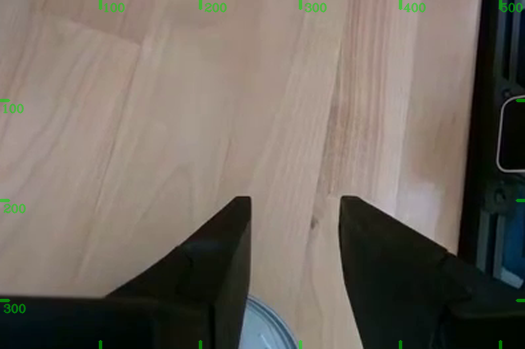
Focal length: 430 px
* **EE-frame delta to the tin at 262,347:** left 0.4cm, down 7.0cm, forward 2.9cm
